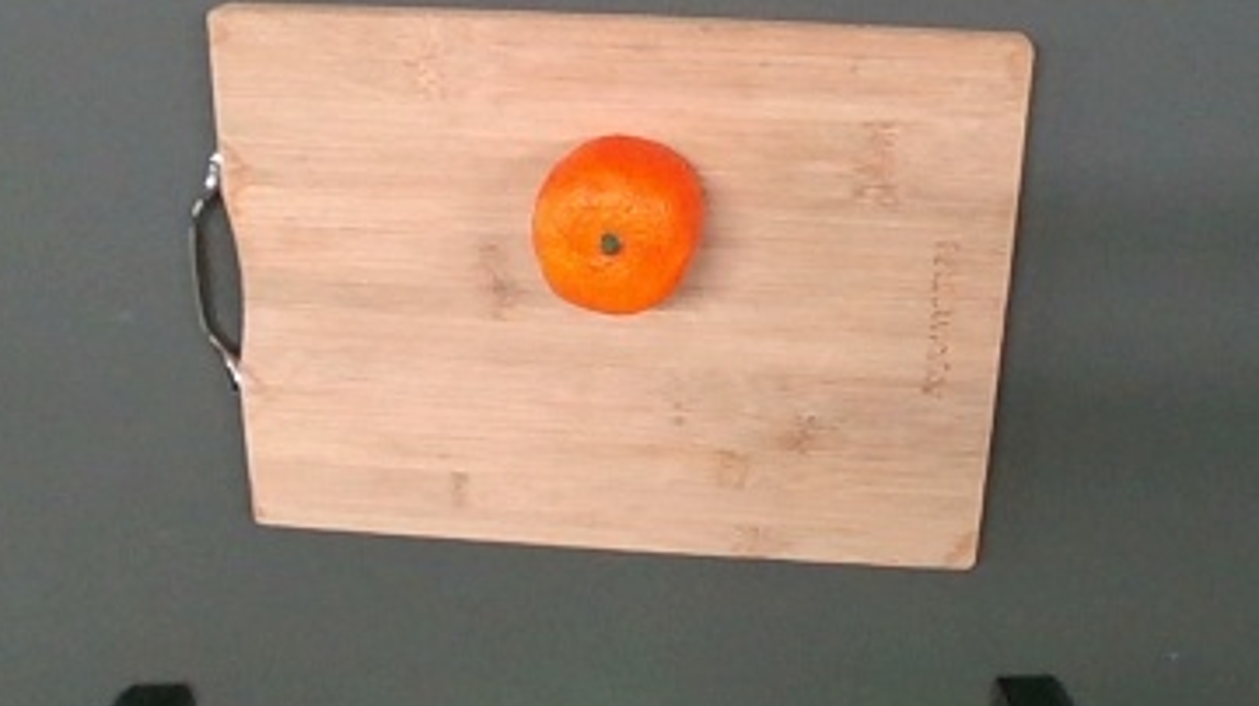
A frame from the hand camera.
Operator: For my lab report, what is the width of the wooden cutting board?
Robot: ~32.5 cm
Operator: The small orange — how wide is it in reality?
Robot: ~6.1 cm
Operator: how far is the small orange @ x=624, y=204 from the wooden cutting board @ x=795, y=414 in real life
Robot: ~13.8 cm
